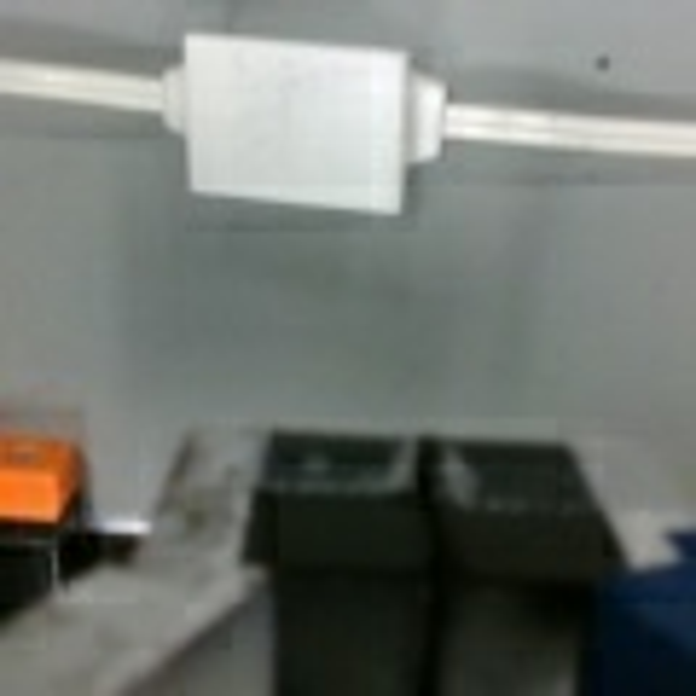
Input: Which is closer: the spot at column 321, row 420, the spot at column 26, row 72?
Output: the spot at column 26, row 72
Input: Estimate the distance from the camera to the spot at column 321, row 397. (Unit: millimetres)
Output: 224 mm
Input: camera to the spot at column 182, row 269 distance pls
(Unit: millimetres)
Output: 211 mm
